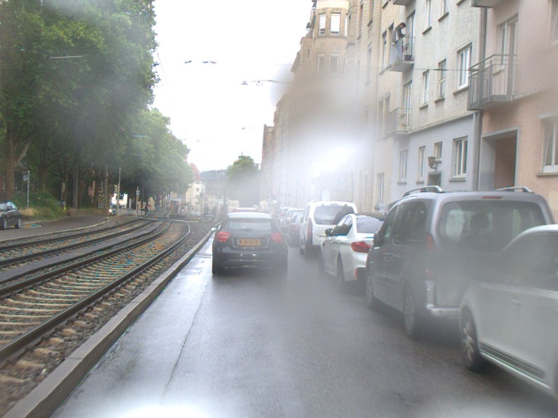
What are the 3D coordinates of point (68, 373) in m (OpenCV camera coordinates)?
(-1.75, 1.30, 6.13)

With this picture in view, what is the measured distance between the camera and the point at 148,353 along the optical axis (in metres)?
7.84

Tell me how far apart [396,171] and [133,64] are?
2843 cm

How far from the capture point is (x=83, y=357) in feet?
22.2

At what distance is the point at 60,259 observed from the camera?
18.2 metres

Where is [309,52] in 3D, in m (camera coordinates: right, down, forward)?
(3.21, -15.85, 78.80)

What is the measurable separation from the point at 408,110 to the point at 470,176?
381 inches

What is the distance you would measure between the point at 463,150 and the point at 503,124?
3.76 m

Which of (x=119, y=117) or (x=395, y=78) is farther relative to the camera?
(x=119, y=117)

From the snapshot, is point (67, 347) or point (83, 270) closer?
point (67, 347)

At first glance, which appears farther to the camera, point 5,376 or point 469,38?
point 469,38

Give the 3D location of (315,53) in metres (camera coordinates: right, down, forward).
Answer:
(3.13, -12.76, 63.84)

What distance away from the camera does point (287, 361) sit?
7547mm

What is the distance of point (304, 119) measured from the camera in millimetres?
76245

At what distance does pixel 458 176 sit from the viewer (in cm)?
2407

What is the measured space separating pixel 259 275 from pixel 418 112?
48.5 ft

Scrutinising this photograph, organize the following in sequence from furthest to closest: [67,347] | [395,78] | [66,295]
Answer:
[395,78] → [66,295] → [67,347]

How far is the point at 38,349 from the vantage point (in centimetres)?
785

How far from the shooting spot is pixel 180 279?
1579cm

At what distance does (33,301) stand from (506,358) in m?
8.05

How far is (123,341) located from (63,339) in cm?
69

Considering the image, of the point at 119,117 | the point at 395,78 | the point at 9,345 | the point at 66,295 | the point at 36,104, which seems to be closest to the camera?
the point at 9,345

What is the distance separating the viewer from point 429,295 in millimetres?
8748
